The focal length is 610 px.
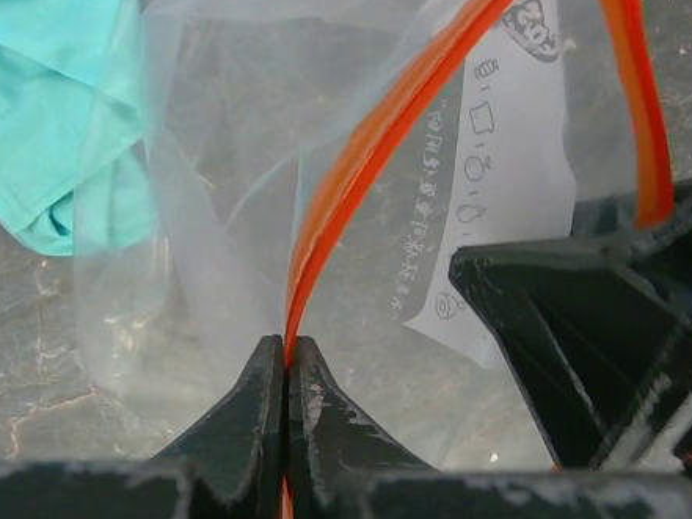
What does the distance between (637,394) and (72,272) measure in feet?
0.941

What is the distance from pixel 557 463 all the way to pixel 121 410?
24.7 centimetres

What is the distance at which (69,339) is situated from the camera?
12.81 inches

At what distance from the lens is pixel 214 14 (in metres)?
0.329

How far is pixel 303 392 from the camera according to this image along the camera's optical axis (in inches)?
4.12

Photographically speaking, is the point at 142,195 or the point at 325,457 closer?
the point at 325,457

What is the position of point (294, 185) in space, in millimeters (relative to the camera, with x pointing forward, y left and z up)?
(335, 29, 40)

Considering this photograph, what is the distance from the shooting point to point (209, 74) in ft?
1.081

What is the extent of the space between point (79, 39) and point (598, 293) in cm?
27.6

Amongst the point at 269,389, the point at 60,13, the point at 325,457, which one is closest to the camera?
the point at 325,457

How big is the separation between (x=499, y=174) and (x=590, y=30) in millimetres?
95

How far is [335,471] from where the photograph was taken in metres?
0.073

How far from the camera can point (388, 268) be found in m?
0.341

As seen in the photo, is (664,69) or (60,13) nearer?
(60,13)

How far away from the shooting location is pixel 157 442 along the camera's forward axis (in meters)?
0.331

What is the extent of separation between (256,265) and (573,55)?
0.686 ft

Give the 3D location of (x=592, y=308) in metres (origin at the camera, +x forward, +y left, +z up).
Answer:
(0.150, -0.058, -0.012)

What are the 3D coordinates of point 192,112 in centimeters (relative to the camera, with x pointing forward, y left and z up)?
(32.9, 8.4, 8.0)

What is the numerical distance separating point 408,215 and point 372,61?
0.283 ft

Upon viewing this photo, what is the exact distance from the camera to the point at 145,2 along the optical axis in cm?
32.6

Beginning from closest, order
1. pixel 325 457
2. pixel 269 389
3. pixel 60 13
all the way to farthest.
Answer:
pixel 325 457
pixel 269 389
pixel 60 13

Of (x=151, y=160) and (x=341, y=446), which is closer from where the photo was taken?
(x=341, y=446)

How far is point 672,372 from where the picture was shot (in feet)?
0.395
